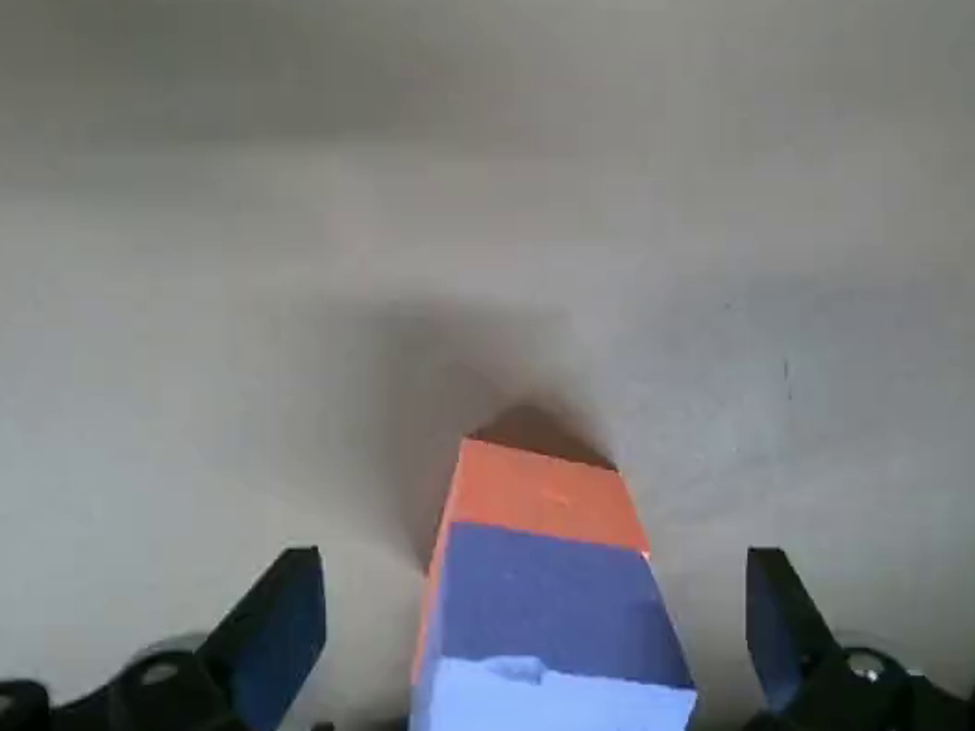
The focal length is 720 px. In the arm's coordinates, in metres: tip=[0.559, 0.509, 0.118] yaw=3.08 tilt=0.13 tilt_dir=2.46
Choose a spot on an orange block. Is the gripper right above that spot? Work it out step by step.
Orange block: pixel (541, 495)
Spot straight below the gripper: (524, 392)
Error right in the image ≈ 0.003 m
Error up in the image ≈ -0.021 m
Image right, in the arm's axes = (cos(yaw), sin(yaw)) = (cos(3.08), sin(3.08)) = (-0.998, 0.062)
Image up, in the arm's axes = (-sin(yaw), cos(yaw)) = (-0.062, -0.998)
Move = error right * image right + error up * image up = 0.003 * (-0.998, 0.062) + (-0.021) * (-0.062, -0.998) = (-0.002, 0.021) m
Target = tip + move = (0.559, 0.509) + (-0.002, 0.021) = (0.557, 0.530) m
Distance to move = sqrt((-0.002)^2 + 0.021^2) = 0.021 m
Lined up (within 0.02 m)? 0.021 >= 0.02, so no
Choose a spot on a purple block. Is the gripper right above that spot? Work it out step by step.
Purple block: pixel (550, 631)
Spot straight below the gripper: (524, 392)
Error right in the image ≈ 0.001 m
Error up in the image ≈ -0.020 m
Image right, in the arm's axes = (cos(yaw), sin(yaw)) = (cos(3.08), sin(3.08)) = (-0.998, 0.062)
Image up, in the arm's axes = (-sin(yaw), cos(yaw)) = (-0.062, -0.998)
Move = error right * image right + error up * image up = 0.001 * (-0.998, 0.062) + (-0.020) * (-0.062, -0.998) = (0.000, 0.020) m
Target = tip + move = (0.559, 0.509) + (0.000, 0.020) = (0.559, 0.529) m
Distance to move = sqrt(0.000^2 + 0.020^2) = 0.02000 m
Lined up (within 0.02 m)? 0.02000 >= 0.02, so no
